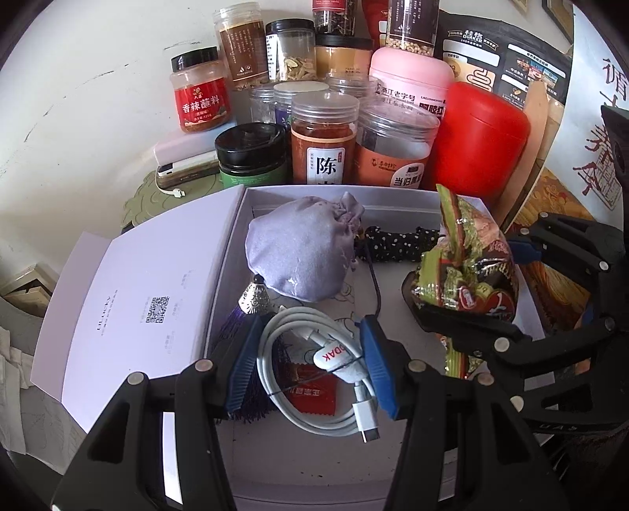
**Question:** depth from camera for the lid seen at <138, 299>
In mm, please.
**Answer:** The camera is 144mm from the lid seen at <138, 299>.

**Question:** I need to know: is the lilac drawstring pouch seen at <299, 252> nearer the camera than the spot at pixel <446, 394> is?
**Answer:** no

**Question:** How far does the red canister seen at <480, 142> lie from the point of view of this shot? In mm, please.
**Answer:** 176mm, roughly.

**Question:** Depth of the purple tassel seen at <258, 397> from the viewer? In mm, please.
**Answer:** Maybe 132mm.

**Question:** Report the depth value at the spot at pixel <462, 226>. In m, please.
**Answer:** Its depth is about 0.106m.

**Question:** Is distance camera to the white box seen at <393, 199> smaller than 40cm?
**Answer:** yes

